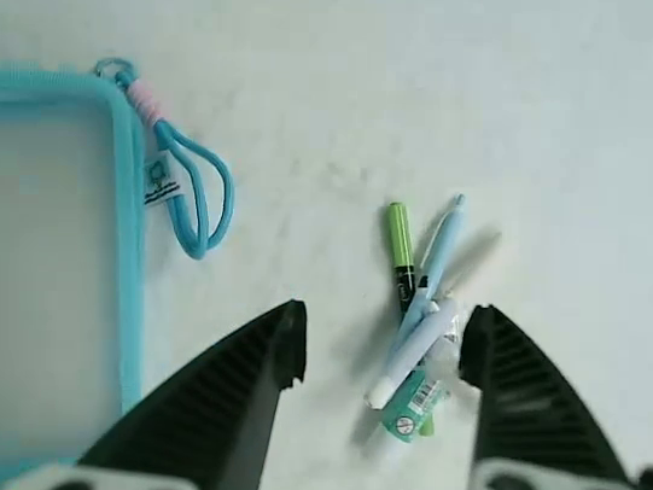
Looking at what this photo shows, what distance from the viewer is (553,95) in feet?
1.252

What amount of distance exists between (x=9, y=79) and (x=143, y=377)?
18.4cm

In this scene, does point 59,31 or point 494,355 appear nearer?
point 494,355

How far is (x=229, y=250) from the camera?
0.319 meters

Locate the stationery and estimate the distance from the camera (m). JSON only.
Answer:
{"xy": [413, 354], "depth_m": 0.302}

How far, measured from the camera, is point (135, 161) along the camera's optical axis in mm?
313

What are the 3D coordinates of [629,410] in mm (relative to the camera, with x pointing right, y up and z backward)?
(193, -106, -344)

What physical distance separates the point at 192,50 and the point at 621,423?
0.356 metres

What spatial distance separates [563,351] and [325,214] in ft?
0.574

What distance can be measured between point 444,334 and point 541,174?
0.137m

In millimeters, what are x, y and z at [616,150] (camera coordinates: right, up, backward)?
(204, 67, -381)

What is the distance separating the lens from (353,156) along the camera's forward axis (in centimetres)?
34.4

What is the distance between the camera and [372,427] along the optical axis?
314mm

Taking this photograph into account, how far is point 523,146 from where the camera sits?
0.369 m

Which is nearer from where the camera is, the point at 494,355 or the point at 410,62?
the point at 494,355

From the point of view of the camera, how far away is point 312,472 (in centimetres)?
30.5

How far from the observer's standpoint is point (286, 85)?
1.133ft
